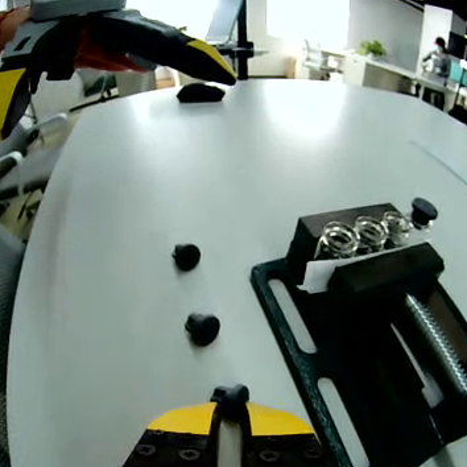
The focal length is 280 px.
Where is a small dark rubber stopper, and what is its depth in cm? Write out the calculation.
Pixel: (203, 327)
Edge pixels: (184, 327), (218, 332)
Size in pixels = √((218 − 184)² + (332 − 327)²) = 34 px
Physical size ≈ 1.9 cm
Depth = focal length × physical size ÷ size in pixels = 280 × 1.9 ÷ 34 = 15.6 cm
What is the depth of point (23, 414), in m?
0.119
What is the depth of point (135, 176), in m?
0.277
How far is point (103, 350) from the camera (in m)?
0.150
